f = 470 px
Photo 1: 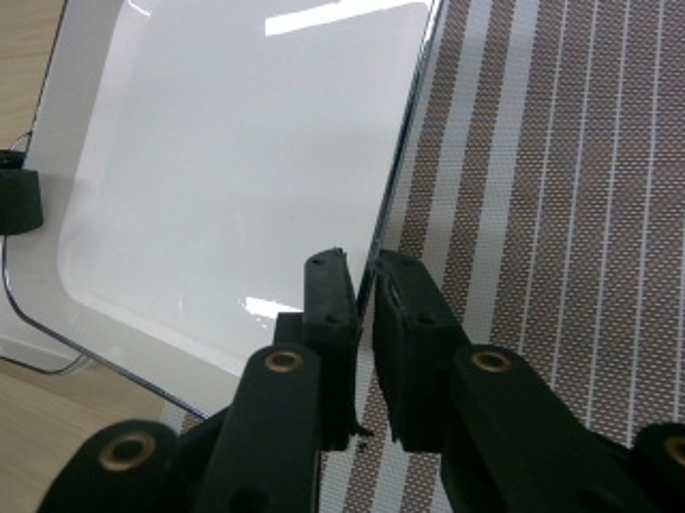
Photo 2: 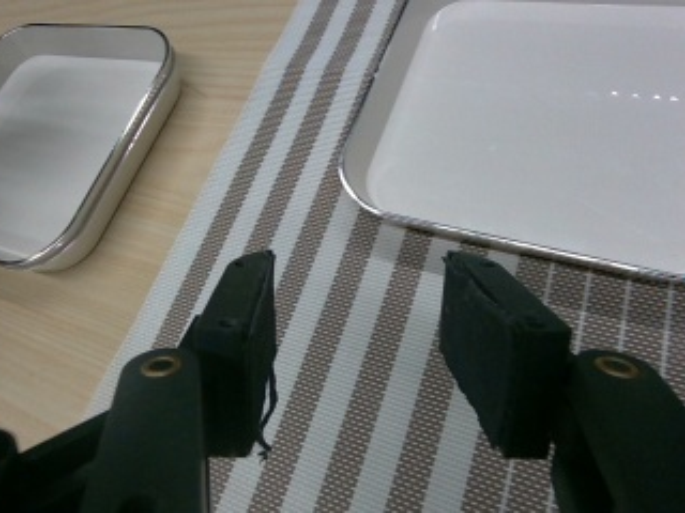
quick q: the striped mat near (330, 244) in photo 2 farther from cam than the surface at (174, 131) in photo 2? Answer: No.
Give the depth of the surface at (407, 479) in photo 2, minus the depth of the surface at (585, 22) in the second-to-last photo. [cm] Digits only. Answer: -6.3
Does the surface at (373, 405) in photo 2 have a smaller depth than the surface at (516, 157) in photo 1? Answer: Yes.
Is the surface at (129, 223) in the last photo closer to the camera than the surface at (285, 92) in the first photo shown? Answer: No.
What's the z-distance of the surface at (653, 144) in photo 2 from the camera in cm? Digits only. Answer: 19.1
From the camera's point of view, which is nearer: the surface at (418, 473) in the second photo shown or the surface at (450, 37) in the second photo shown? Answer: surface at (418, 473) in the second photo shown
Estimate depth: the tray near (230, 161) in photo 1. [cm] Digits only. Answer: 16.1
